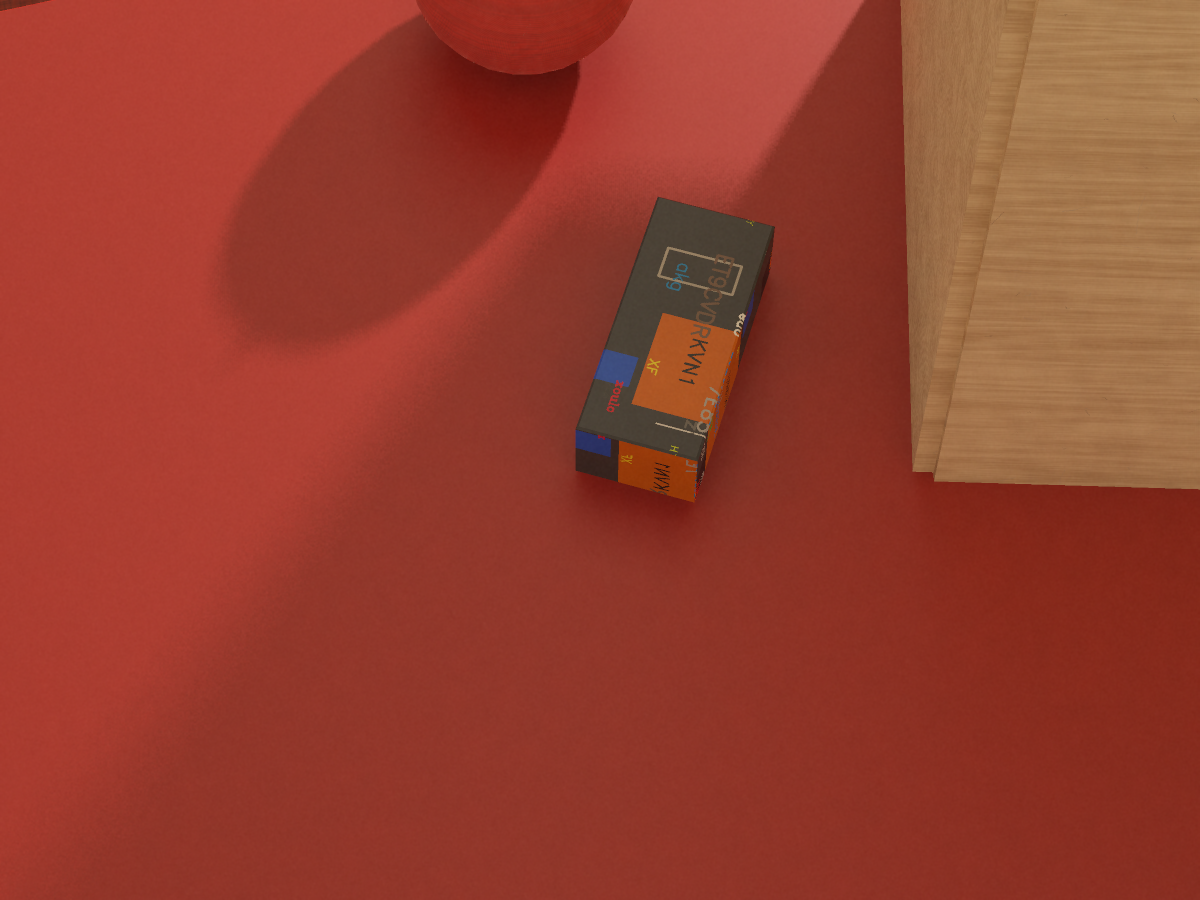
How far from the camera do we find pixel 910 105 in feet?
3.549

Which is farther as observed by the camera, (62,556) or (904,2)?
(904,2)

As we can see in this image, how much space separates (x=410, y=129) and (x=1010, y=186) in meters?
0.293

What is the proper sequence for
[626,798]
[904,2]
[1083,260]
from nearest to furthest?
[1083,260], [626,798], [904,2]

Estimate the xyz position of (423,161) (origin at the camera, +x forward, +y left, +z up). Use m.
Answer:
(1.096, 0.063, 0.104)

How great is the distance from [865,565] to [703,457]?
0.213 ft

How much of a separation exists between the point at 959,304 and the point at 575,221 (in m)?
0.189

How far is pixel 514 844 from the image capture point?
0.967 metres

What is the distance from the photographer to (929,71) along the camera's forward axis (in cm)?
101.8

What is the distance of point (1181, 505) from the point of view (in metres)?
1.030

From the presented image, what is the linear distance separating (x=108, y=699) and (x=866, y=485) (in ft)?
0.861

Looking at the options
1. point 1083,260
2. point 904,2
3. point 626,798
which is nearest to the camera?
point 1083,260

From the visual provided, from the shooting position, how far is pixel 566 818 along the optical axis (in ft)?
3.186

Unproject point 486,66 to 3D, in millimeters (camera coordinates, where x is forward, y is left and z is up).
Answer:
(1090, 41, 137)

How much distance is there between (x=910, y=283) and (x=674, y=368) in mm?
98

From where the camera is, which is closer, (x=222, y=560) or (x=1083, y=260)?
(x=1083, y=260)

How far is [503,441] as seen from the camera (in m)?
1.039

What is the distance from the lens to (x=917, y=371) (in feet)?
3.372

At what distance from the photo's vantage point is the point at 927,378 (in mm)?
994

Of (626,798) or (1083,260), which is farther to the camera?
(626,798)

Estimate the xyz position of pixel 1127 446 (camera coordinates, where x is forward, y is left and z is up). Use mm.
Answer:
(1009, -174, 1)

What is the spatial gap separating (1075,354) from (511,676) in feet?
0.688

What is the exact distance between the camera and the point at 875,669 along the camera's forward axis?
0.998 metres
